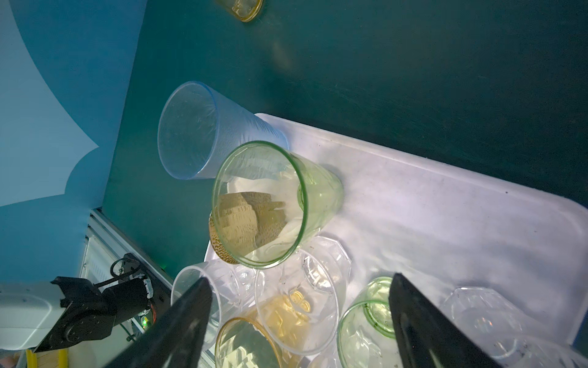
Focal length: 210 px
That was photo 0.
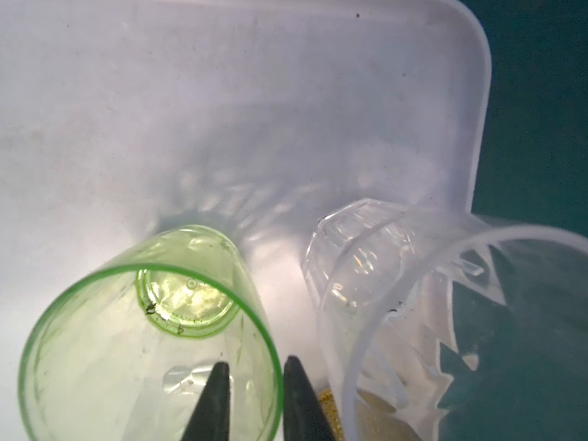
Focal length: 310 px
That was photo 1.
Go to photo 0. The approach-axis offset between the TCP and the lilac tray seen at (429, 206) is 11 cm.
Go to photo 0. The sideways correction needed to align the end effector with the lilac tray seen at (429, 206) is 14 cm right.
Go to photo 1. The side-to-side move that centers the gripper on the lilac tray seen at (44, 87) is 9 cm left.
